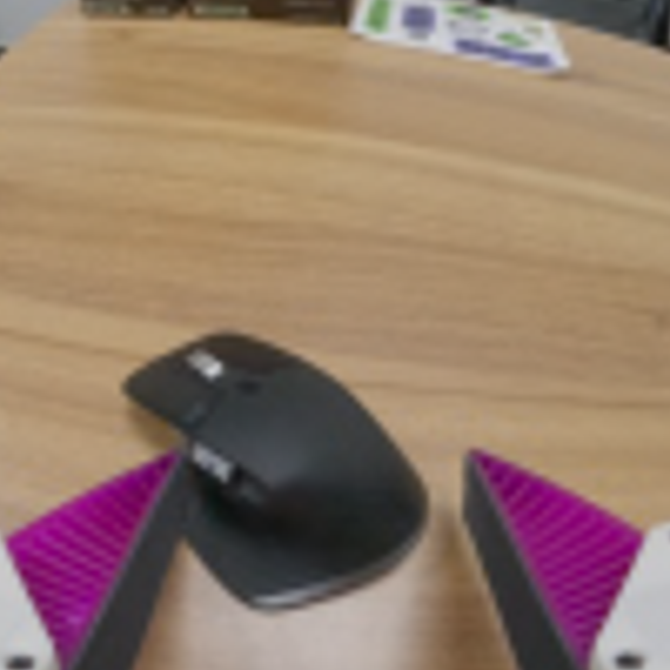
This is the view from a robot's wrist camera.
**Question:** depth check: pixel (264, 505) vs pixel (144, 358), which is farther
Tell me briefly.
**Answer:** Pixel (144, 358), it's more distant.

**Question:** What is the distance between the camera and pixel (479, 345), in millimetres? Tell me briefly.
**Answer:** Pixel (479, 345) sits about 269 mm away.

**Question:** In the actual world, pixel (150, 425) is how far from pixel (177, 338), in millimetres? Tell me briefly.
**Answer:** It's about 45 mm.

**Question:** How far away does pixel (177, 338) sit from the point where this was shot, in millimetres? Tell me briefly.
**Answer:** Roughly 257 mm.

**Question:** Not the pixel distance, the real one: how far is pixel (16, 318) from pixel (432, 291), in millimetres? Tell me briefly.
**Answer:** It's about 204 mm.

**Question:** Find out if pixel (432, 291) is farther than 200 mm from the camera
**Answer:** yes

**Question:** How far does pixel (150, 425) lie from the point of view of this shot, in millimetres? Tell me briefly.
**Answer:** Depth: 230 mm.

